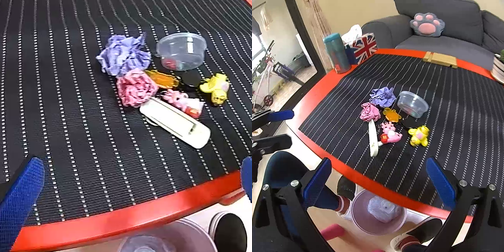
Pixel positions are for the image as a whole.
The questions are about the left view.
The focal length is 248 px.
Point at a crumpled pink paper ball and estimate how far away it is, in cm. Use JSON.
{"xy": [136, 87], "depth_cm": 23.7}
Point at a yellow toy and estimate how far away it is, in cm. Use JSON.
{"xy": [215, 87], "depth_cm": 28.0}
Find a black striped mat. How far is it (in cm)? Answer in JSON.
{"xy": [43, 76], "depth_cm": 25.4}
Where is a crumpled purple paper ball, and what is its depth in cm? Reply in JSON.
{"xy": [125, 53], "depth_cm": 26.1}
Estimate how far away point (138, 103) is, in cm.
23.3
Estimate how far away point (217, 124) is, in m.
0.270
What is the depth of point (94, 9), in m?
0.358
